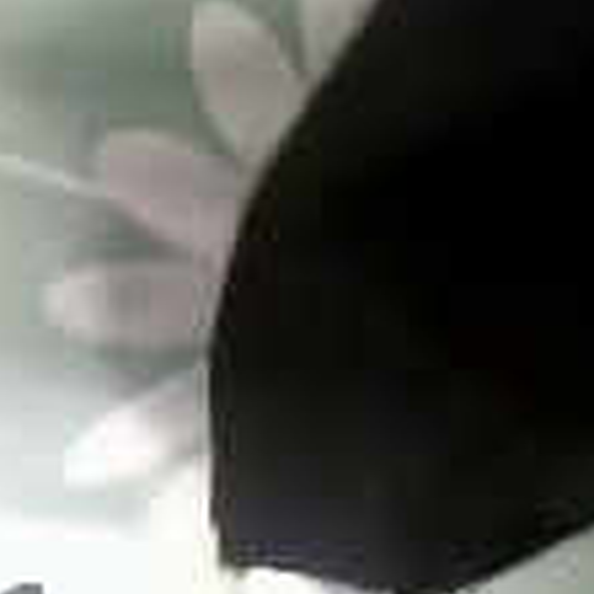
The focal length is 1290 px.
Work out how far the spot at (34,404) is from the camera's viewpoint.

It's roughly 8 in from the lens.

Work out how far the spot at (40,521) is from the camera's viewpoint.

It's roughly 8 in from the lens.

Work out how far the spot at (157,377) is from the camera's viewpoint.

It's roughly 8 in from the lens.

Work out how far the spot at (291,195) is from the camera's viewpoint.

It's roughly 8 in from the lens.

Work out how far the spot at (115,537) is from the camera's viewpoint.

It's roughly 8 in from the lens.

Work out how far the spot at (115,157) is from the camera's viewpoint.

It's roughly 7 in from the lens.

